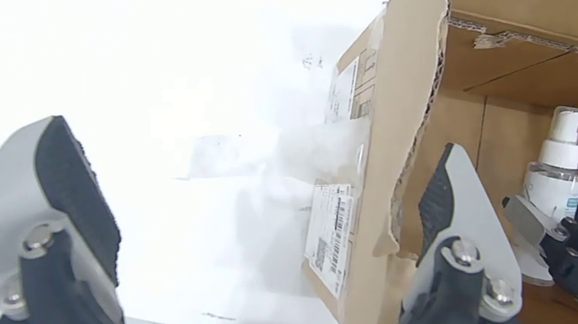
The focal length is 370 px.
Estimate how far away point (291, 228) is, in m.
0.40
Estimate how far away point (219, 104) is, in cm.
41.2
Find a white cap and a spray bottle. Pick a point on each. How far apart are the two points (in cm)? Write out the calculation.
White cap: pixel (563, 152), depth: about 27.6 cm
Spray bottle: pixel (552, 183), depth: about 27.5 cm
Difference across the image: about 2.6 cm
Depth difference = 27.6 - 27.5 = 0.1 cm
Straight-line distance = sqrt(difference across the image^2 + depth difference^2) = sqrt(2.6^2 + 0.1^2) = 2.6 cm
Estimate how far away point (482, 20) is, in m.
0.27
